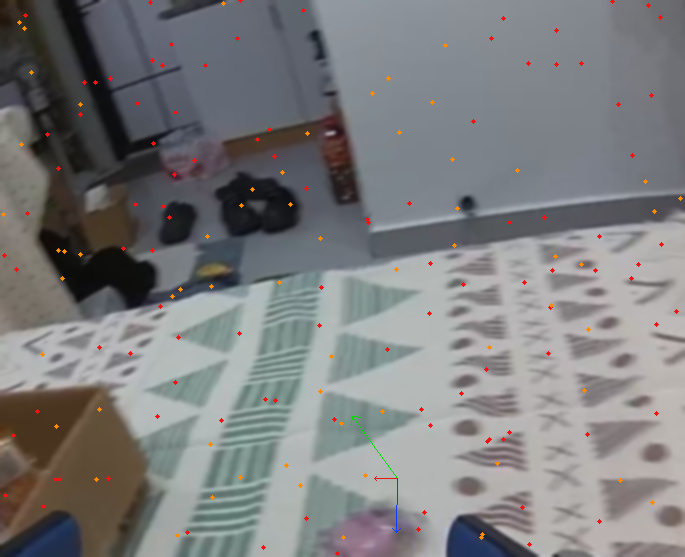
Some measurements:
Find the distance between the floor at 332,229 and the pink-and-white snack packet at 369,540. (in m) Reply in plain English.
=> Straight-line distance, the floor at 332,229 to the pink-and-white snack packet at 369,540: 1.57 m.
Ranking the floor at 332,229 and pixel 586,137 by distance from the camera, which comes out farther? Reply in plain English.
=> Between the floor at 332,229 and pixel 586,137, the more distant from the lens is the floor at 332,229.
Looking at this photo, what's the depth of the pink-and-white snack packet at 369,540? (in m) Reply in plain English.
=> The pink-and-white snack packet at 369,540 lies at roughly 0.32 m from the camera.
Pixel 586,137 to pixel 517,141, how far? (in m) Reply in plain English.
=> The direct distance between pixel 586,137 and pixel 517,141 works out to 0.18 m.
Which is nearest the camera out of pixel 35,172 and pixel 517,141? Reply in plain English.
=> When pixel 35,172 and pixel 517,141 are compared by distance to the camera, the closer is pixel 35,172.
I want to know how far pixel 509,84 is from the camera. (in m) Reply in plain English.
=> Pixel 509,84 sits 1.40 m from the camera.
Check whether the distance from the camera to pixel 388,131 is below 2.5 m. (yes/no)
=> yes
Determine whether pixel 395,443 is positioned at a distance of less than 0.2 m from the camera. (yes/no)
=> no
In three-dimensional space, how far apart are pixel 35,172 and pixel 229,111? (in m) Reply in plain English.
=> The vector from pixel 35,172 to pixel 229,111 has a length of 1.79 m.
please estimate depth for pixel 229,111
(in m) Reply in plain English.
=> In this image, the depth of pixel 229,111 is roughly 2.71 m.
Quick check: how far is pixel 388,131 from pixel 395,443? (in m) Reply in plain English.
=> The segment joining pixel 388,131 and pixel 395,443 has a length of 1.20 m.
